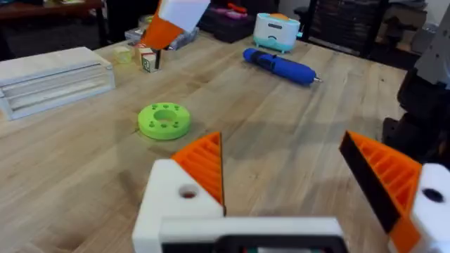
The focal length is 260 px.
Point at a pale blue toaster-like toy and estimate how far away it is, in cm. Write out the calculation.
Location: (277, 28)
Edges: (255, 26), (296, 37)
Size in pixels = √((296 - 255)² + (37 - 26)²) = 42 px
Physical size ≈ 12.8 cm
Distance from the camera = focal length · physical size / size in pixels = 260 · 12.8 / 42 = 79.2 cm
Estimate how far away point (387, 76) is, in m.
0.756
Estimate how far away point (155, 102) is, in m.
0.503
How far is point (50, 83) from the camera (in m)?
0.453
